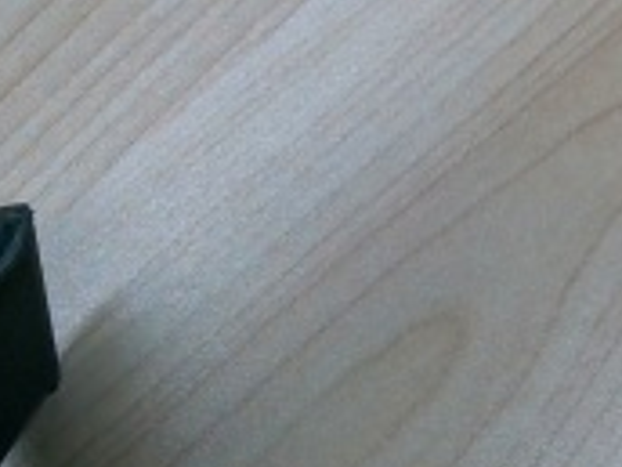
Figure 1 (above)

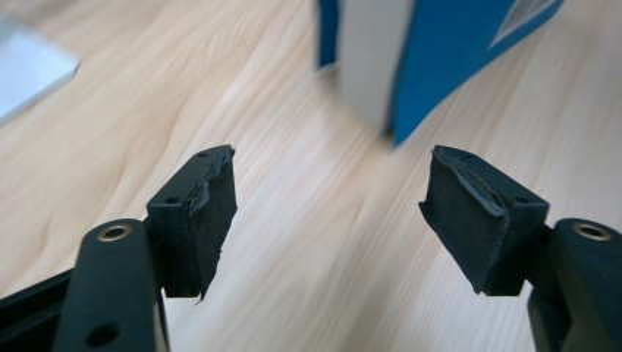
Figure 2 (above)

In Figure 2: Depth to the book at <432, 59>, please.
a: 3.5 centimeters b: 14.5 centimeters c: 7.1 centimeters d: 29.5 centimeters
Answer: b
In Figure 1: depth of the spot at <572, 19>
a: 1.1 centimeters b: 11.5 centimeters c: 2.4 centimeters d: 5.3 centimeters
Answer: b
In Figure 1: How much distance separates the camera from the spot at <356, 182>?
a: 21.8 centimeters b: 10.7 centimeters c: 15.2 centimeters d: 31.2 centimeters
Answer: b
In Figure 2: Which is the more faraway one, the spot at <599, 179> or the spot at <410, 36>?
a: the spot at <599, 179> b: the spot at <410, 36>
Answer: a
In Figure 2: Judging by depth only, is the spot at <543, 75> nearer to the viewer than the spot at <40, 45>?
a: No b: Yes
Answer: b
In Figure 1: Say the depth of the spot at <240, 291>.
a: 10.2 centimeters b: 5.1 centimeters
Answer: a
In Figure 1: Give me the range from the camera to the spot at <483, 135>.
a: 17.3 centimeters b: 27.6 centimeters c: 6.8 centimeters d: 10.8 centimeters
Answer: d
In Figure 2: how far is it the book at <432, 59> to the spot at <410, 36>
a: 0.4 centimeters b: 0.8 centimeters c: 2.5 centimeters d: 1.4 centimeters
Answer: c
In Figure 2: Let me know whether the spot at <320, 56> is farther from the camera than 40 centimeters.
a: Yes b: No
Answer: b
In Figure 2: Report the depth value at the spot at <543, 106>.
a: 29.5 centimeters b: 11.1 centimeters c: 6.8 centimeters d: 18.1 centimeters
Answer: d
